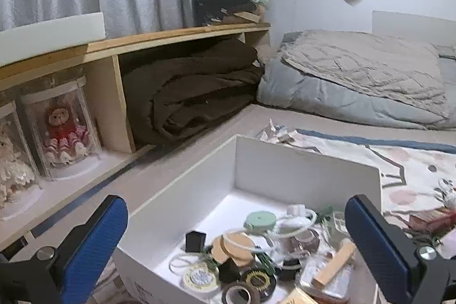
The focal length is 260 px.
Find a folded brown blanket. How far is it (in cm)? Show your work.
Location: (190, 91)
Opposite edges: (183, 56), (205, 129)
Size in the image = √((205 − 183)² + (129 − 56)²) = 76 px
Physical size ≈ 20.6 cm
Depth = focal length × physical size ÷ size in the image = 260 × 20.6 ÷ 76 = 70.5 cm
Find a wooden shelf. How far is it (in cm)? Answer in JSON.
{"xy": [74, 56], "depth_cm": 43.4}
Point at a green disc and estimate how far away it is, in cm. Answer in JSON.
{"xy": [261, 220], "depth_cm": 39.9}
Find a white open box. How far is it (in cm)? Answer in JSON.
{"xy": [305, 167], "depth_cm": 42.6}
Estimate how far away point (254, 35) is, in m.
1.316
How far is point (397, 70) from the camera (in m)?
0.850
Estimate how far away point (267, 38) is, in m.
1.395
